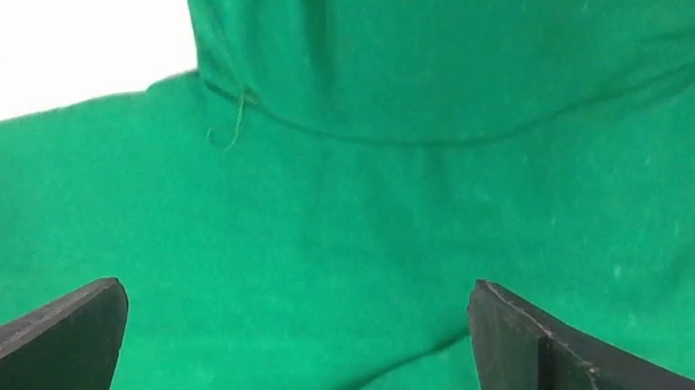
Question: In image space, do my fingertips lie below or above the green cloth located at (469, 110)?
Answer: below

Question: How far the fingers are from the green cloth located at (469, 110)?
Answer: 11.5 cm

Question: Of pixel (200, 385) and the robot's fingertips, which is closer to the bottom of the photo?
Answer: pixel (200, 385)

